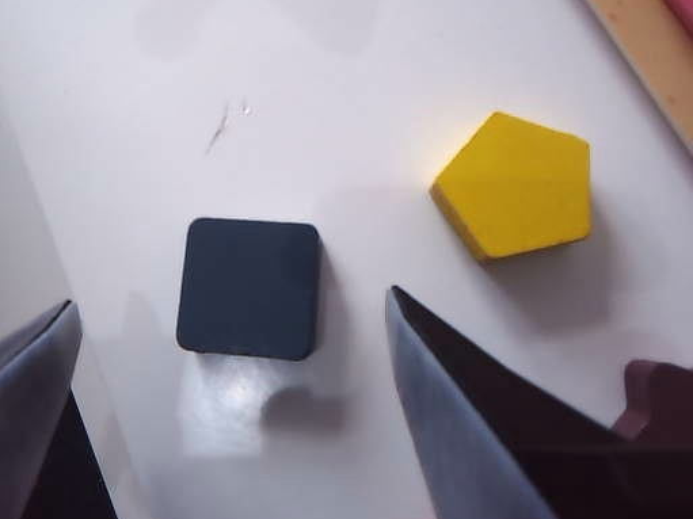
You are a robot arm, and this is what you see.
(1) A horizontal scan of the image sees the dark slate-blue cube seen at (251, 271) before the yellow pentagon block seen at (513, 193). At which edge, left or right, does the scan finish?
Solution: Right
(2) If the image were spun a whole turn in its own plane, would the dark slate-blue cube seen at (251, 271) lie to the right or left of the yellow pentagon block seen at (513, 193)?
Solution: Left
